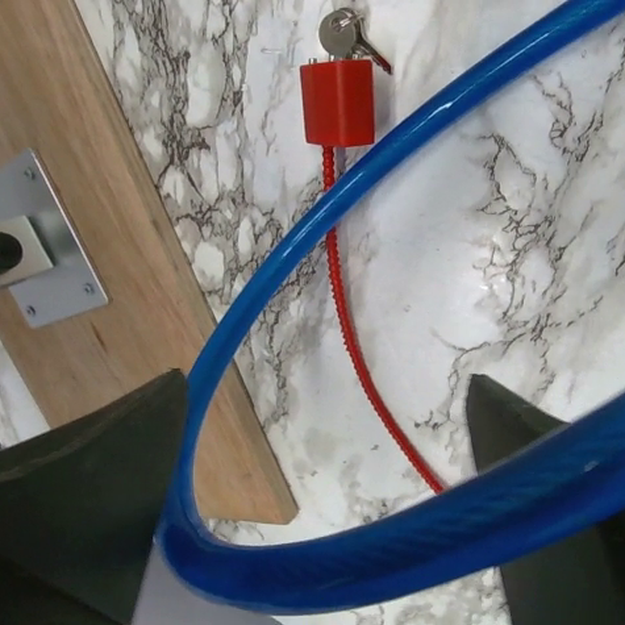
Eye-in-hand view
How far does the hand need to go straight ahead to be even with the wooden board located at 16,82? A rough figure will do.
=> 0.20 meters
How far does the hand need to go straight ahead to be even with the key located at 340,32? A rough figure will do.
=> 0.14 meters
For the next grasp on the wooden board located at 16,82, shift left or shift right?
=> Left
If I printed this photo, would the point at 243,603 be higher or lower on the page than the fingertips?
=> Lower
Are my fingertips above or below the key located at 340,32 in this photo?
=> Below
